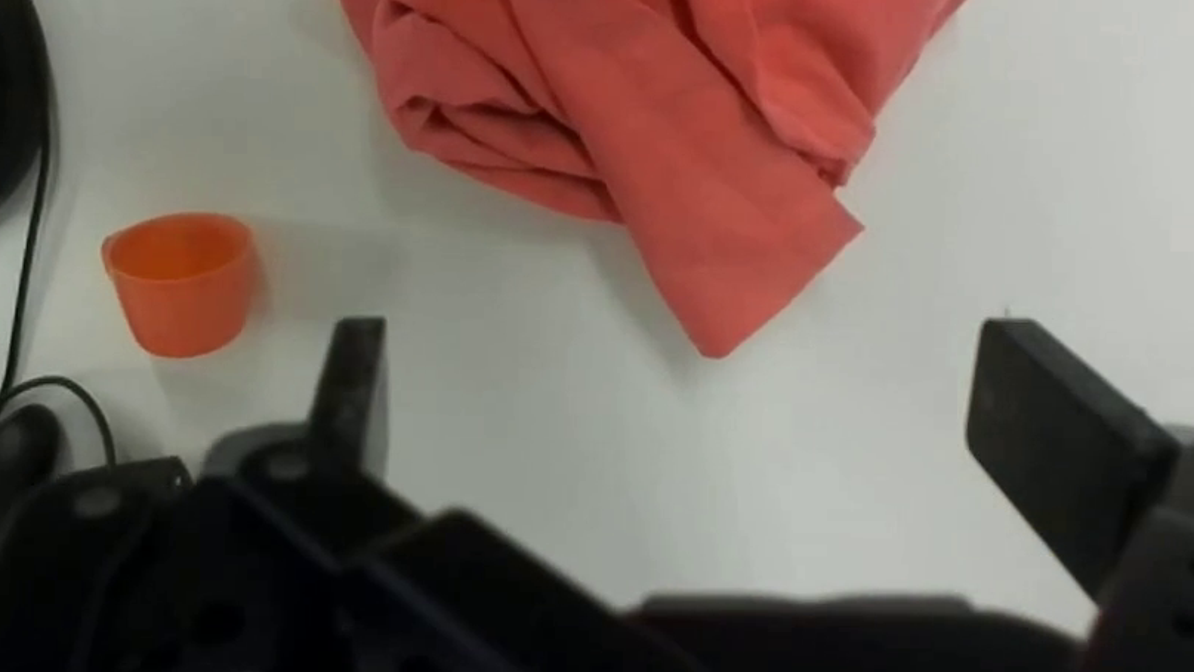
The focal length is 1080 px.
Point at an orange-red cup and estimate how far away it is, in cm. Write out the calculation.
Location: (181, 259)
Edges: (120, 301), (255, 267)
Span in the image = √((255 - 120)² + (301 - 267)²) = 139 px
Physical span ≈ 5.4 cm
Depth = focal length × physical span / span in the image = 1080 × 5.4 / 139 = 42.0 cm
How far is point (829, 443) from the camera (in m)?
0.46
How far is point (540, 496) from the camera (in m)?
0.49
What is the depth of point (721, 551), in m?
0.48
